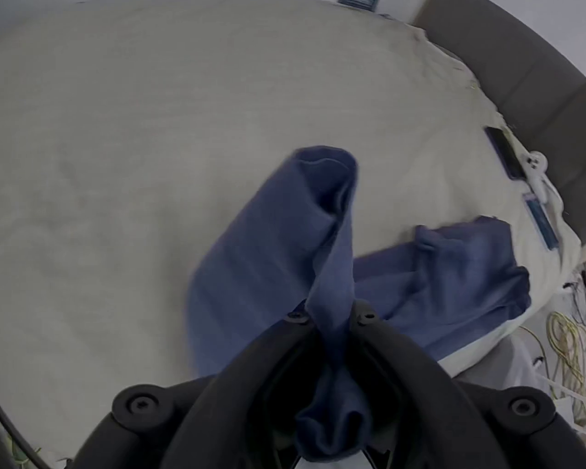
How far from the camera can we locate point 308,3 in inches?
26.17

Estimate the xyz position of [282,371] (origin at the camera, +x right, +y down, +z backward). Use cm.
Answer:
(-0.4, 4.1, -7.2)

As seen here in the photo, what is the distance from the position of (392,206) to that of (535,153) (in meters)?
0.478

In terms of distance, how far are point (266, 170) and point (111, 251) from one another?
0.701 ft

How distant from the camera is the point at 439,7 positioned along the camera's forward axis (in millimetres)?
626

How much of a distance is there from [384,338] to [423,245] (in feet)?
0.828

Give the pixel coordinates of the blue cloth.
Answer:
[275, 253]

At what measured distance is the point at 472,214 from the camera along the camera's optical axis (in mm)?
376

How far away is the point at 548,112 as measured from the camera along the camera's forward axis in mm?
389

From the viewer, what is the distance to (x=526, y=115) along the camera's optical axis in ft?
1.507

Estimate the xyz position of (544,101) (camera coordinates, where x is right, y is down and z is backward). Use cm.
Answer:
(65.4, -32.2, -39.0)

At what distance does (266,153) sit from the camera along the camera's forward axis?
0.341 m

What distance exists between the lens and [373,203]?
0.345 metres

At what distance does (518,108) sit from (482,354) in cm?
66.7

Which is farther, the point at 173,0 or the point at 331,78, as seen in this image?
the point at 173,0

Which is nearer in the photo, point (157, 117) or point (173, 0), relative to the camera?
point (157, 117)

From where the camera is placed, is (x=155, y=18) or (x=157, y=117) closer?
(x=157, y=117)

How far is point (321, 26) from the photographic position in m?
0.566
